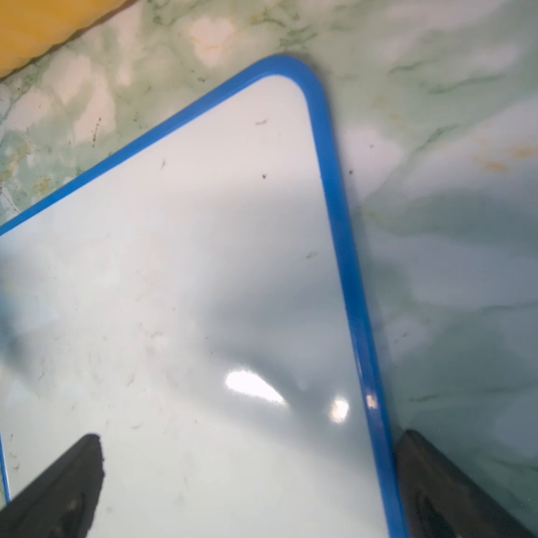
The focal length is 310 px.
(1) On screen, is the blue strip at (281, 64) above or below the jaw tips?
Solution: above
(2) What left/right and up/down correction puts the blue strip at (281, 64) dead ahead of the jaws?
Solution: right: 0.6 inches, then up: 3.9 inches
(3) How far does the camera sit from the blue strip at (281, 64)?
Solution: 4.2 inches
